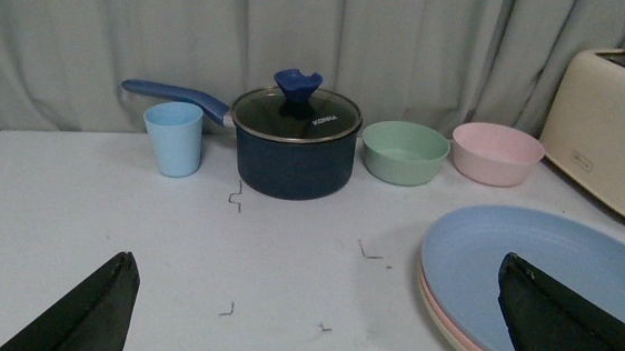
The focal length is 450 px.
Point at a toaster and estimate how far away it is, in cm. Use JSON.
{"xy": [584, 129], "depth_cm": 58.1}
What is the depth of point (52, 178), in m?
0.603
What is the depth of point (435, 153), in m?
0.622
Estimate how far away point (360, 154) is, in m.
0.675
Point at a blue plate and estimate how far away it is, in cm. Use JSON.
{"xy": [467, 242], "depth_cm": 47.3}
